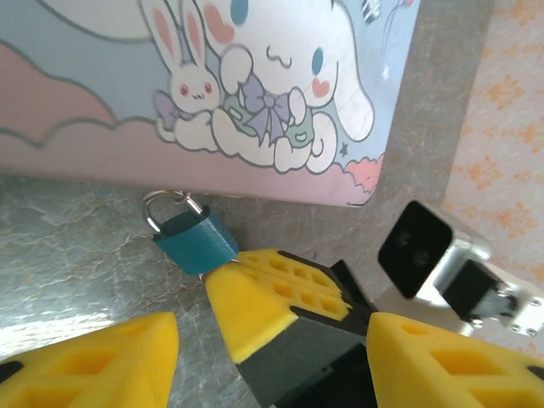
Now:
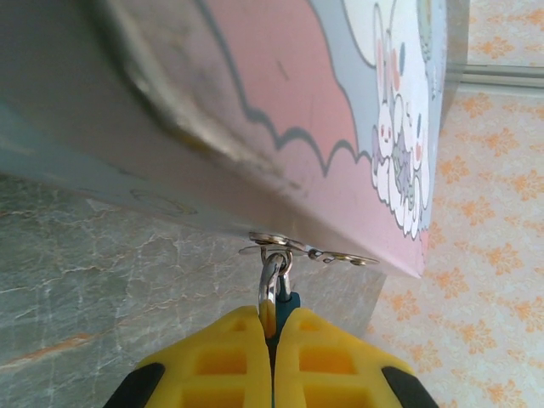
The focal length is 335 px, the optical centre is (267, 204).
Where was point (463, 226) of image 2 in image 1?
[524, 155]
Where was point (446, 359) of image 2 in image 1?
hidden
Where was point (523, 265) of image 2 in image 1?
out of view
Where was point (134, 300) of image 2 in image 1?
[129, 300]
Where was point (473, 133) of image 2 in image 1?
[526, 43]
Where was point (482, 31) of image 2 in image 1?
out of view
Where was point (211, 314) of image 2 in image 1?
hidden
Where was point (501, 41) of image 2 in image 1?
out of view
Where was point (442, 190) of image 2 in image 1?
[493, 119]
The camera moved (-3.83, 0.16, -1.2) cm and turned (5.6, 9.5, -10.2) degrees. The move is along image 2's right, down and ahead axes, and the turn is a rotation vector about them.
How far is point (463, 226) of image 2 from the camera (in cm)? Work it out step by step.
Same point in image 1: (524, 155)
Lens distortion: small
Without the rotation = (524, 155) rotated by (-5.6, -9.5, 10.2) degrees = (446, 228)
Disparity in x = 446 - 463 = -17 px
Pixels from centre = 446 - 267 = 179 px
Depth = (focal length * move right - pixels from centre * move ahead) / disparity = (335 * (-3.83) - 179 * (-1.2)) / (-17) = (-1283.05 - (-214.8)) / (-17) = -1068.25 / (-17) = 62.8 cm
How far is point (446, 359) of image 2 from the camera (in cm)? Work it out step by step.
Same point in image 1: hidden, so can't triangulate
Estimated depth ≈ 58.1 cm
